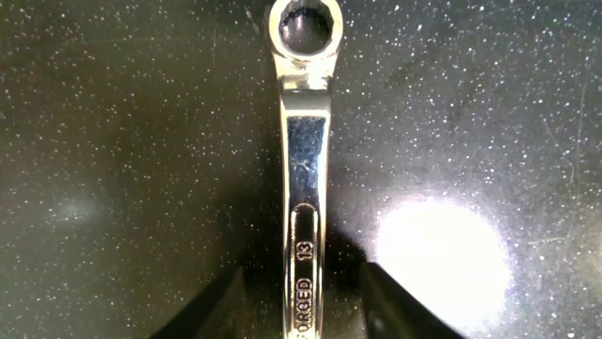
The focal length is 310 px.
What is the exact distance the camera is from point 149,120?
0.099m

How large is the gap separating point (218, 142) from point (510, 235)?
0.100 metres

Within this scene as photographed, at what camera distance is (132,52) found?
99 millimetres

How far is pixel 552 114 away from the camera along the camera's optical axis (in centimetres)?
9.7

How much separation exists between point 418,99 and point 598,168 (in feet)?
0.205

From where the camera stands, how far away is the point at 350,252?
3.92 inches

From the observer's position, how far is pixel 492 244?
0.099 m

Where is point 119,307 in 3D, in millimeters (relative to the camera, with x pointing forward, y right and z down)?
(101, -58, 46)

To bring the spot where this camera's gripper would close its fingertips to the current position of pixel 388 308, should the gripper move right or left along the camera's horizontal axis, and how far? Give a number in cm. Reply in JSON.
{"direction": "right", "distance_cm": 2.2}

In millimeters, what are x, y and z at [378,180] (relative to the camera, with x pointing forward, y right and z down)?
(99, 27, 3)

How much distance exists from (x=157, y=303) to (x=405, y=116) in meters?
0.102

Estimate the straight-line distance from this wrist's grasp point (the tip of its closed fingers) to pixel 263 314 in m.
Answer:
0.016

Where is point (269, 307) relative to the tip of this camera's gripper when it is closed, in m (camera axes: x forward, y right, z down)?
(0.004, -0.009, 0.009)

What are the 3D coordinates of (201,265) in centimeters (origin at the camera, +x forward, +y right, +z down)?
(10.0, -3.1, 3.1)

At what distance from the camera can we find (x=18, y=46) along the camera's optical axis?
0.099 metres

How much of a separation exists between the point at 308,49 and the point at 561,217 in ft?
0.323

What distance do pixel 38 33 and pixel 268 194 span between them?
92 mm

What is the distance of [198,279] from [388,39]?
0.327 feet

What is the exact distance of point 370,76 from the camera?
3.86 inches

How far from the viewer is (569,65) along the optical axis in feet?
0.318

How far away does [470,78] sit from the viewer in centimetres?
9.8
